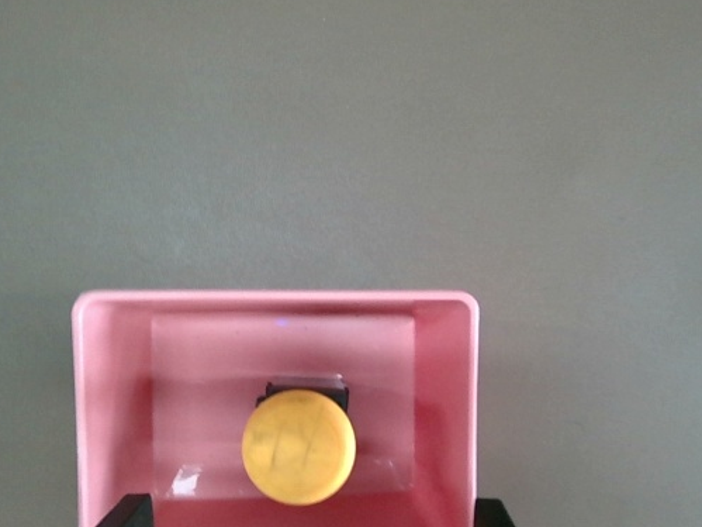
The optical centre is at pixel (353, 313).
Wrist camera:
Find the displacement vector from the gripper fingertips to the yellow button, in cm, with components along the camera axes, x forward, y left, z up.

[1.8, 0.8, 1.6]

